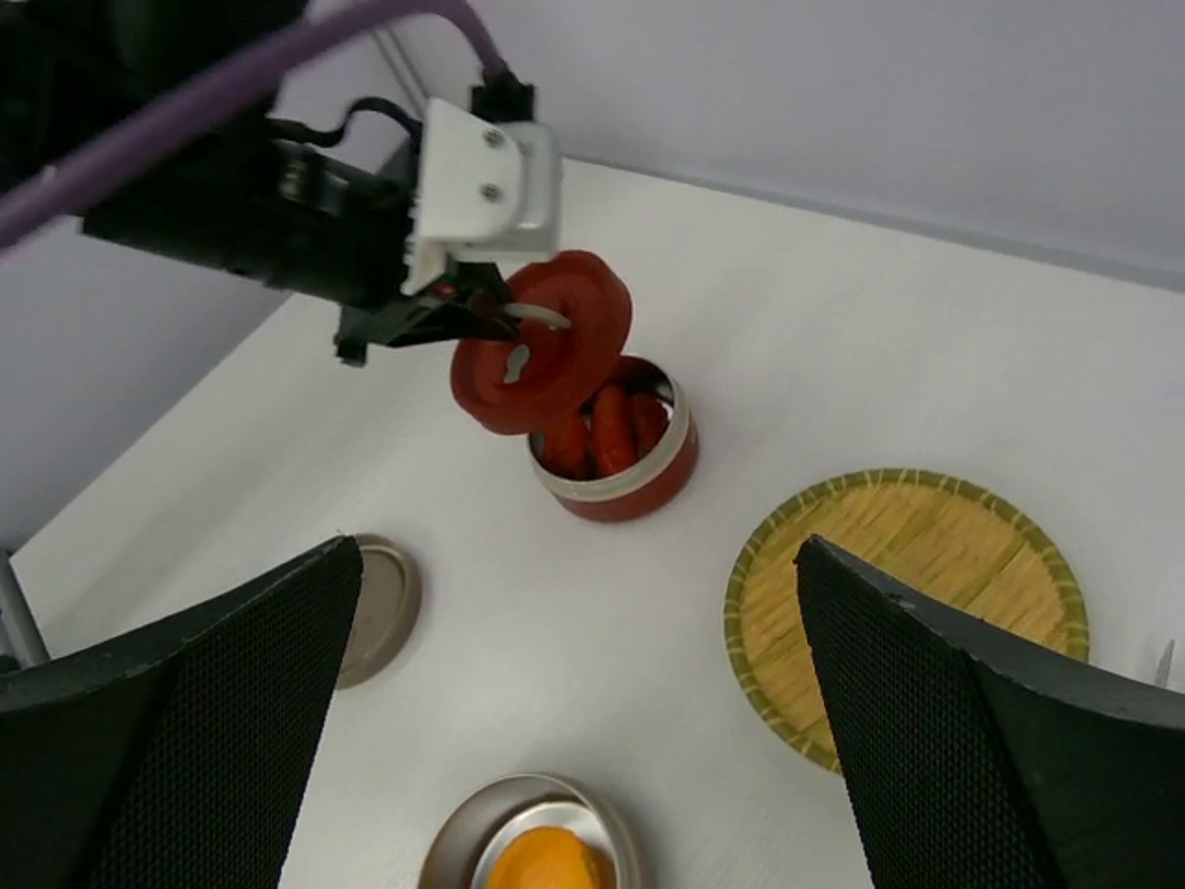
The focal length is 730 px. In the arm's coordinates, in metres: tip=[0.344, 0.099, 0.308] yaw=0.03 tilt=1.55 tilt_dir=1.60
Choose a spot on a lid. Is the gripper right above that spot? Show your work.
Lid: at (556, 334)
Spot straight below the gripper: (767, 832)
Offset right in the picture ≈ -0.056 m
Offset up in the picture ≈ 0.218 m
Picture right, in the arm's axes = (cos(yaw), sin(yaw)) = (cos(0.03), sin(0.03)) = (1.000, 0.030)
Picture up, in the arm's axes = (-sin(yaw), cos(yaw)) = (-0.030, 1.000)
Move = offset right × picture right + offset up × picture up = -0.056 × (1.000, 0.030) + 0.218 × (-0.030, 1.000) = (-0.063, 0.216) m
Target = tip + move = (0.344, 0.099) + (-0.063, 0.216) = (0.281, 0.315) m
Length of the move = √((-0.063)² + 0.216²) = 0.225 m
Lined up (within 0.02 m)? 0.225 ≥ 0.02, so no
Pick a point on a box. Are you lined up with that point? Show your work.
Box: at (639, 478)
Spot straight below the gripper: (767, 832)
Offset right in the picture ≈ -0.043 m
Offset up in the picture ≈ 0.197 m
Picture right, in the arm's axes = (cos(yaw), sin(yaw)) = (cos(0.03), sin(0.03)) = (1.000, 0.030)
Picture up, in the arm's axes = (-sin(yaw), cos(yaw)) = (-0.030, 1.000)
Move = offset right × picture right + offset up × picture up = -0.043 × (1.000, 0.030) + 0.197 × (-0.030, 1.000) = (-0.049, 0.196) m
Target = tip + move = (0.344, 0.099) + (-0.049, 0.196) = (0.295, 0.295) m
Length of the move = √((-0.049)² + 0.196²) = 0.202 m
Lined up (within 0.02 m)? 0.202 ≥ 0.02, so no
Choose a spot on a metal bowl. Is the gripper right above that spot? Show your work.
Metal bowl: at (463, 856)
Spot straight below the gripper: (767, 832)
Offset right in the picture ≈ -0.155 m
Offset up in the picture ≈ -0.005 m
Picture right, in the arm's axes = (cos(yaw), sin(yaw)) = (cos(0.03), sin(0.03)) = (1.000, 0.030)
Picture up, in the arm's axes = (-sin(yaw), cos(yaw)) = (-0.030, 1.000)
Move = offset right × picture right + offset up × picture up = -0.155 × (1.000, 0.030) + (-0.005) × (-0.030, 1.000) = (-0.155, -0.010) m
Target = tip + move = (0.344, 0.099) + (-0.155, -0.010) = (0.189, 0.089) m
Length of the move = √((-0.155)² + (-0.010)²) = 0.155 m
Lined up (within 0.02 m)? 0.155 ≥ 0.02, so no
